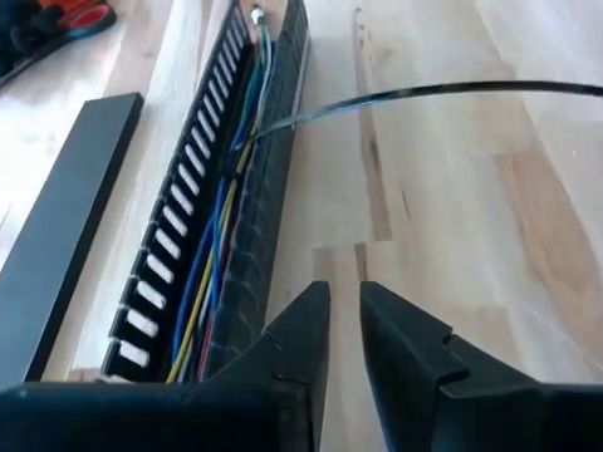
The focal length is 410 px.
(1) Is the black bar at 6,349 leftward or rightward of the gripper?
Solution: left
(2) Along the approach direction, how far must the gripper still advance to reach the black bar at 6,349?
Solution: 8.5 centimeters
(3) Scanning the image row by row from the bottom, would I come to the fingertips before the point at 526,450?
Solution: no
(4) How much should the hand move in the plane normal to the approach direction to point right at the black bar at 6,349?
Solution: left by 17.1 centimeters, down by 8.0 centimeters
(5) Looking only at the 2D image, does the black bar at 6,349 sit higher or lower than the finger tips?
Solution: lower
